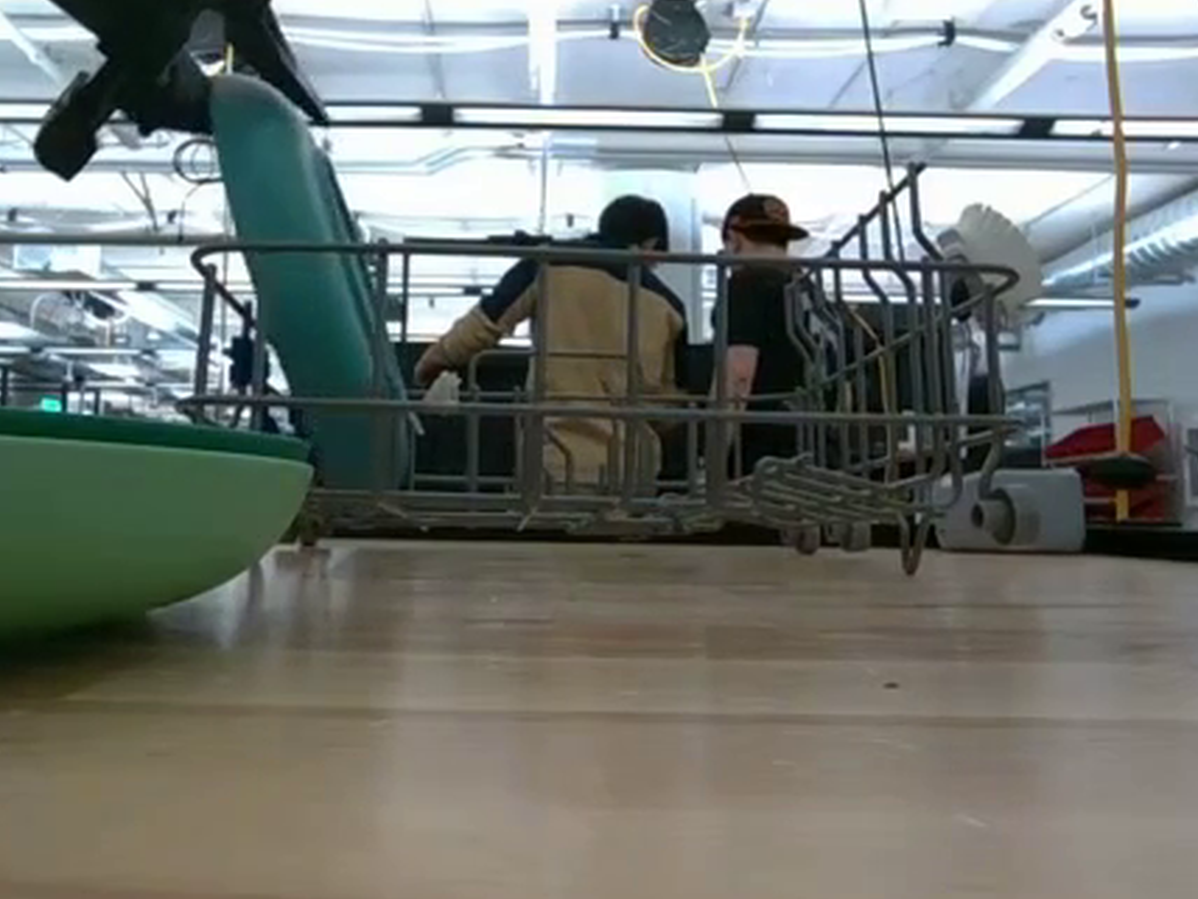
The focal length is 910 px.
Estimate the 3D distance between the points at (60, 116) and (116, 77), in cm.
3.2
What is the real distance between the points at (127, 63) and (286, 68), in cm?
7.4
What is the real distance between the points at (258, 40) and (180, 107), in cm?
4.9
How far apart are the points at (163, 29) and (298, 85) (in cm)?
6.2
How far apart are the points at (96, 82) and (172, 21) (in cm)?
5.4
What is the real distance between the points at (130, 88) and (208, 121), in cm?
3.6
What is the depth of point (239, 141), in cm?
44.7
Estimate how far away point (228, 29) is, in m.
0.402
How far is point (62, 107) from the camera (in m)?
0.415
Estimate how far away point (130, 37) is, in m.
0.395
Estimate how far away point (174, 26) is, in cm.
41.8
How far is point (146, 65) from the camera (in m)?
0.427
